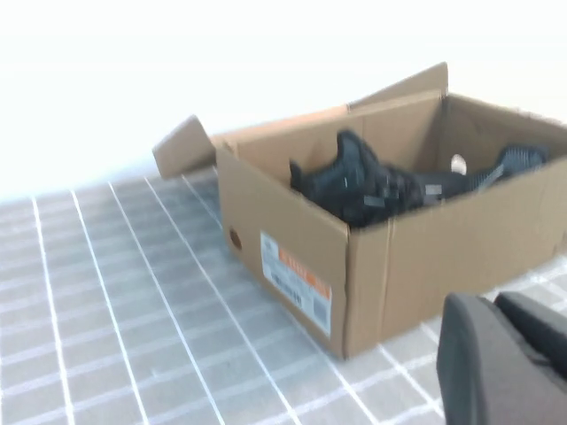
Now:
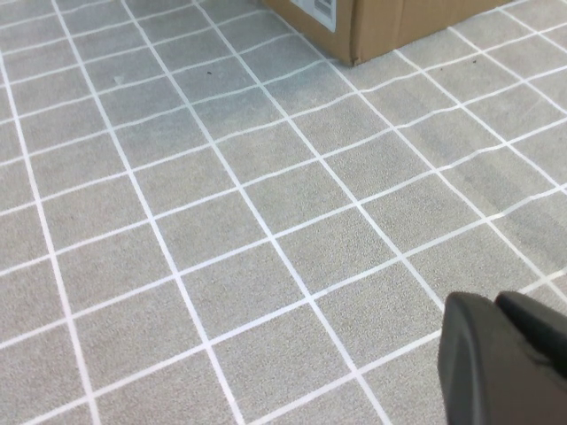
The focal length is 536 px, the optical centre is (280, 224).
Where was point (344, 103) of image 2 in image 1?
[338, 399]
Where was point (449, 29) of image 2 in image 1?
[422, 325]
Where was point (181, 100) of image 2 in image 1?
[205, 392]
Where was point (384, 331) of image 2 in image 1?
out of view
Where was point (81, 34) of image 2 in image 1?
[127, 326]
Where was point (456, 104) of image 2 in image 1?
[428, 402]
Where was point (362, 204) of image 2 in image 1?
out of view
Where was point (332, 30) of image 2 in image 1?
[328, 335]
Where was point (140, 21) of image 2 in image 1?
[175, 314]
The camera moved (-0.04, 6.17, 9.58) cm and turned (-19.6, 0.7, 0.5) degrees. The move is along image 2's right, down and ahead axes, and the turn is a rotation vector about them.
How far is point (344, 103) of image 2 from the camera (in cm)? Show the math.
In image 1: (338, 399)
Lens distortion: small
Without the rotation = (338, 399) rotated by (19.6, -0.7, -0.5) degrees = (329, 209)
Parallax in y = 209 − 103 = 106 px
Pixels from centre = 209 − 224 = -15 px
Depth = (focal length × move down − pixels from centre × move ahead) ÷ parallax = (536 × 6.17 − (-15) × 9.58) ÷ 106 = (3307.12 − (-143.7)) ÷ 106 = 3450.82 ÷ 106 = 32.6 cm
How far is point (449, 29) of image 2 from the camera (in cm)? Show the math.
In image 1: (422, 325)
Lens distortion: small
Without the rotation = (422, 325) rotated by (19.6, -0.7, -0.5) degrees = (414, 139)
Parallax in y = 139 − 29 = 110 px
Pixels from centre = 139 − 224 = -85 px
Depth = (focal length × move down − pixels from centre × move ahead) ÷ parallax = (536 × 6.17 − (-85) × 9.58) ÷ 110 = (3307.12 − (-814.3)) ÷ 110 = 4121.42 ÷ 110 = 37.5 cm
